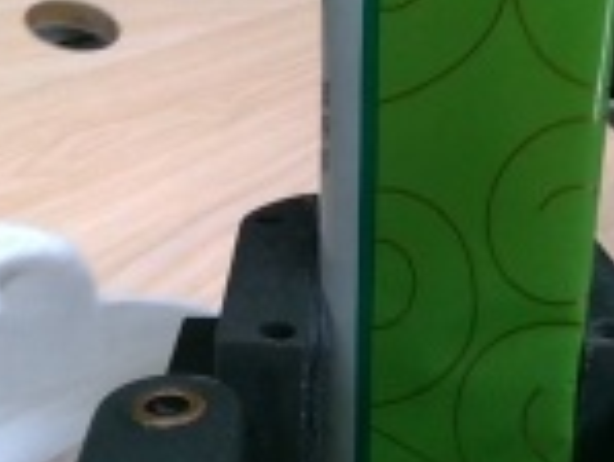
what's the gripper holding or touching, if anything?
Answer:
a green box-like package with curved line patterns
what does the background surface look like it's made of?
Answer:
It looks like light-coloured wood or a wood-grain laminate.
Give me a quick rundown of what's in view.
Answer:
A green item with dark curved line patterns and a pale side stands upright in the foreground, with dark gripper parts on either side of it. Behind it is a light wood-grain surface with a round hole near the top left. Something white and blurry sits at the lower left.
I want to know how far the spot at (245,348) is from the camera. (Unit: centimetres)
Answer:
8.1
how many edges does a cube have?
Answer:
12 edges
